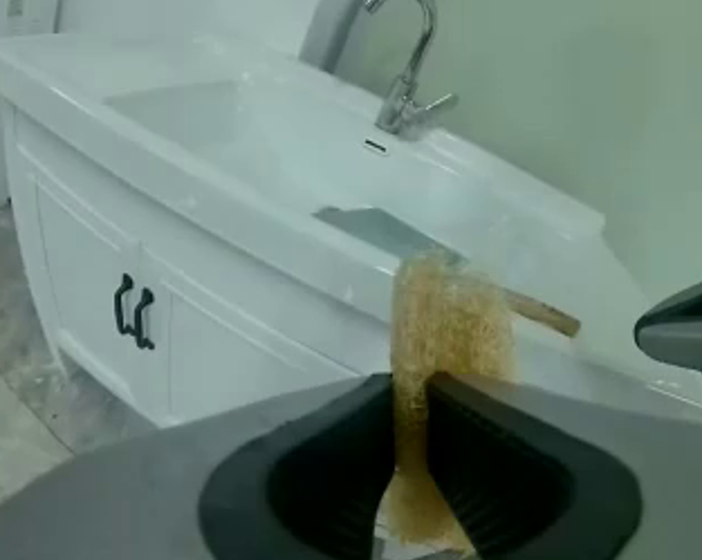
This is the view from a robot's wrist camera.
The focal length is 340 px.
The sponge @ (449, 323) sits 113 millimetres from the camera.
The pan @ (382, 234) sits 591 millimetres from the camera.
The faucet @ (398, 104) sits 572 millimetres from the camera.
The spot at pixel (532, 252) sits 514 millimetres from the camera.
